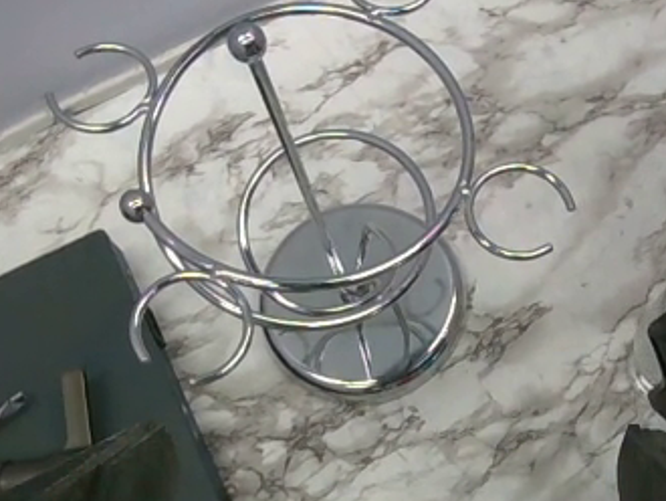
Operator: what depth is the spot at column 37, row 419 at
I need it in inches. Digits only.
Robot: 20.4
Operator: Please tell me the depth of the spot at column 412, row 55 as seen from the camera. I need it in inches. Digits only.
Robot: 25.9
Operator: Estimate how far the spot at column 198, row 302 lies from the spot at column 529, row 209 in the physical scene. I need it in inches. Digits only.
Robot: 10.0
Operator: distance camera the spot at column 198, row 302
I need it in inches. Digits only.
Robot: 23.4
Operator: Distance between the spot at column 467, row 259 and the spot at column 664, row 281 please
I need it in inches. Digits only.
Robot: 5.7
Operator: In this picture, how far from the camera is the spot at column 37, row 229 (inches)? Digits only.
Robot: 25.0
